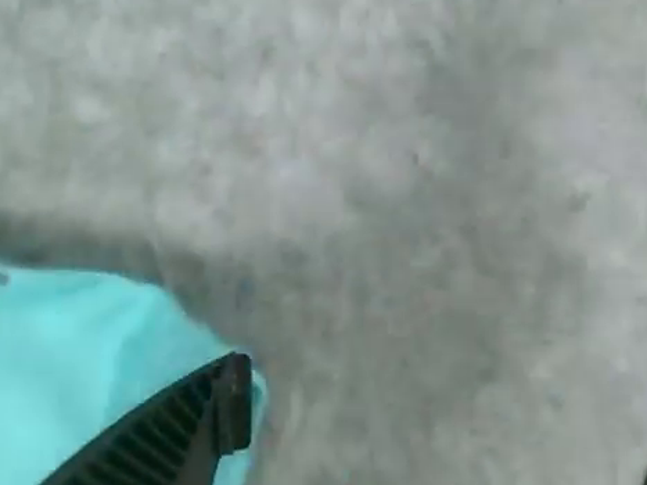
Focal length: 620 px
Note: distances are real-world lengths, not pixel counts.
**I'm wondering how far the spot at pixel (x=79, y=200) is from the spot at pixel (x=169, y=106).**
Roughly 0.034 m.

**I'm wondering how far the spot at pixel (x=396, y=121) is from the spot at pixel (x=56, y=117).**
Roughly 0.093 m.

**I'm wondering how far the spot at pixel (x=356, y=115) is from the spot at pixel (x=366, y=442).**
Roughly 0.095 m.

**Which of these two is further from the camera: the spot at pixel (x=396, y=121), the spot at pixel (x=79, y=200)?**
The spot at pixel (x=396, y=121), it's more distant.

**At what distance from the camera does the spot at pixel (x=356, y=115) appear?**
Looks like 0.181 m.

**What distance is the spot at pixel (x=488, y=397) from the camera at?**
I'd say 0.197 m.

